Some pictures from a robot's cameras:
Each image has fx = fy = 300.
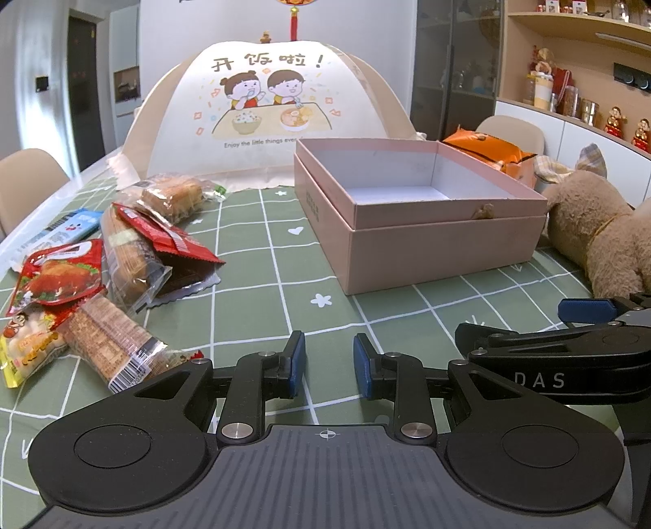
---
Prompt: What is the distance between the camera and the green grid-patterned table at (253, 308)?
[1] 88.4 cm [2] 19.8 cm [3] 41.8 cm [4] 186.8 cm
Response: 2

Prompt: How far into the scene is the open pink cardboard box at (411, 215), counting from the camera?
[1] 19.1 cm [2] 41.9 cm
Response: 1

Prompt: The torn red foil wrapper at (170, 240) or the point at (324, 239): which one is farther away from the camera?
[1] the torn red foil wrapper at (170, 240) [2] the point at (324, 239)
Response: 2

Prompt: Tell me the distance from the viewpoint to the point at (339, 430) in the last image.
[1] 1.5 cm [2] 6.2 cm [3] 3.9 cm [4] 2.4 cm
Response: 2

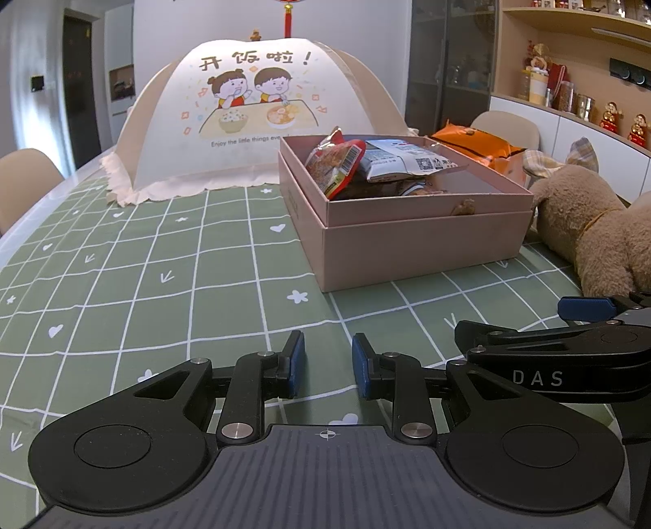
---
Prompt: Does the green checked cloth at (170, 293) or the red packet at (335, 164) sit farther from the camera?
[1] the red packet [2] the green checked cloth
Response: 1

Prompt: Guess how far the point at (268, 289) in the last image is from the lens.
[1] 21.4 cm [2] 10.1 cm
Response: 1

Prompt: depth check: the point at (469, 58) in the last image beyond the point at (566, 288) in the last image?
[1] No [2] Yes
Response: 2

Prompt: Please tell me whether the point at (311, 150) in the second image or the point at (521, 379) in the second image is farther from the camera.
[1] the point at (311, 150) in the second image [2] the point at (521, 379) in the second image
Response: 1

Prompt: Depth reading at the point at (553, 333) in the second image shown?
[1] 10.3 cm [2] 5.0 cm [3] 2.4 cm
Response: 1

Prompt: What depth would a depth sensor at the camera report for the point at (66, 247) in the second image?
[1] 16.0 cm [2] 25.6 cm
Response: 2

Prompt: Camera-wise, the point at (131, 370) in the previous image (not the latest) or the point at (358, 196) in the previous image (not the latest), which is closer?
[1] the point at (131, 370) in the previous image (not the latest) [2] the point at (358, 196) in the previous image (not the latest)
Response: 1

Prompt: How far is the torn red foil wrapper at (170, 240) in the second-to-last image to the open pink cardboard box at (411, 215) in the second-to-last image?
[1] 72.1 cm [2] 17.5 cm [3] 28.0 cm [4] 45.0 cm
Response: 2

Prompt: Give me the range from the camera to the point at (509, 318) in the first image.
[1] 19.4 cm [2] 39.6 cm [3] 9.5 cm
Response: 1

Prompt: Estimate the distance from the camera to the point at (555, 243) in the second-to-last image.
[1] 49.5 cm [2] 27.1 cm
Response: 2

